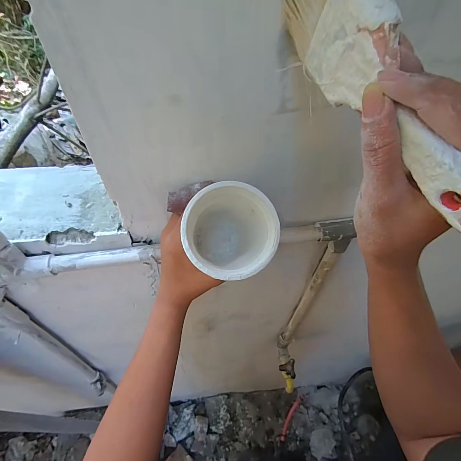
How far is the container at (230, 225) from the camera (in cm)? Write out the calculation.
Endpoints: (180, 230), (280, 230)
Physical size ≈ 11.2 cm
Size in the image = 280 − 180 = 100 px
Focal length ≈ 280 px
Distance from the camera = focal length × physical size / size in the image = 280 × 11.2 / 100 = 31.4 cm
